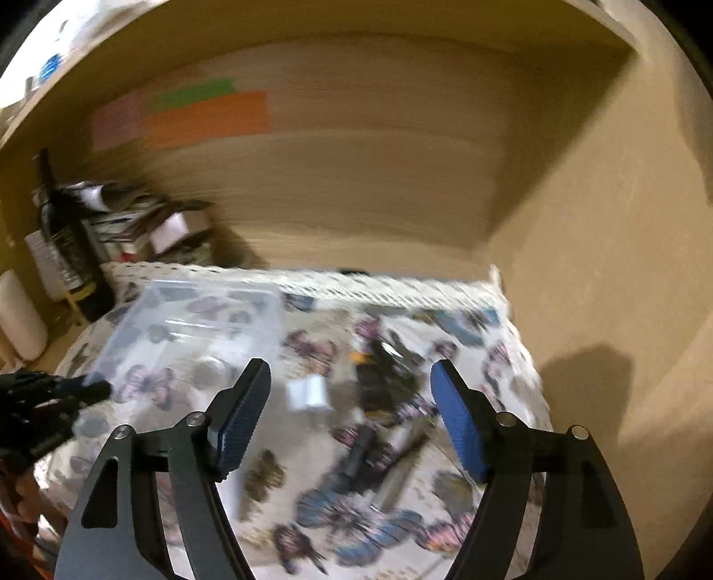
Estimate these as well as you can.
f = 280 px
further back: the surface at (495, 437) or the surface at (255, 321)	surface at (255, 321)
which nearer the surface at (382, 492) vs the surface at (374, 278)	surface at (382, 492)
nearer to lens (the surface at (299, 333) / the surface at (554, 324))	surface at (554, 324)
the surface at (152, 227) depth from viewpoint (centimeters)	30.5
